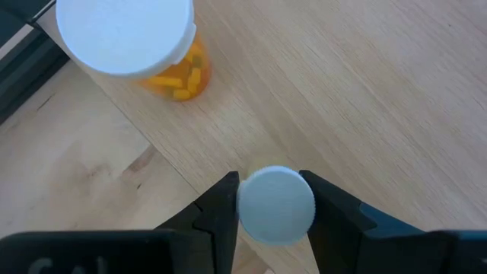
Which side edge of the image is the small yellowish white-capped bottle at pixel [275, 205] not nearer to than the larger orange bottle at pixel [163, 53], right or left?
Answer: left
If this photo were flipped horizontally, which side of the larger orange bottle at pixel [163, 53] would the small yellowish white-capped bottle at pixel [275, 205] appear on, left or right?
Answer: left
